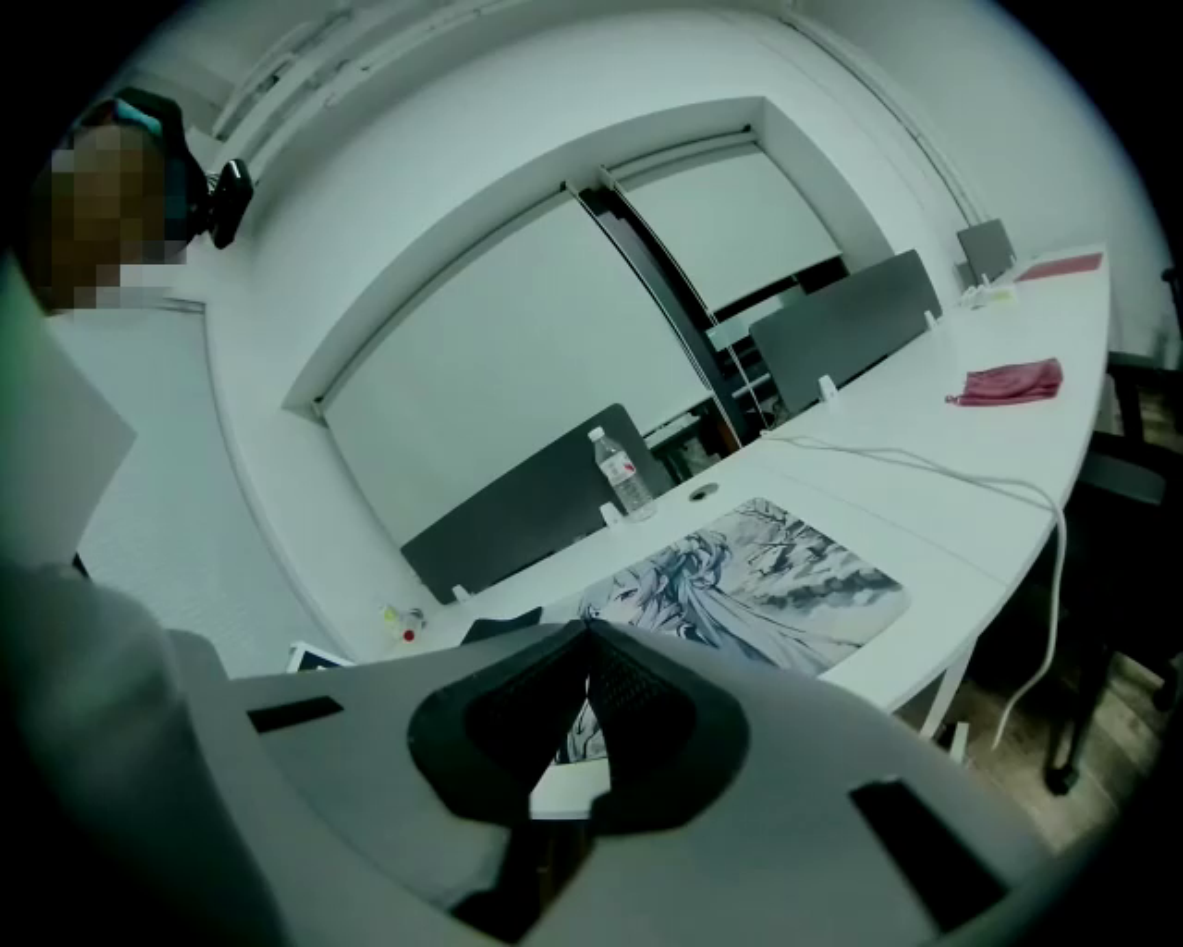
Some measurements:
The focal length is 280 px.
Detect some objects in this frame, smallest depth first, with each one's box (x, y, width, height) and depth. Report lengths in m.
anime desk mat: [542, 498, 367, 266], 0.267 m
clear plastic water bottle: [588, 427, 68, 95], 0.582 m
dark gray desk divider: [401, 403, 270, 200], 0.691 m
white window blind: [325, 194, 385, 350], 0.778 m

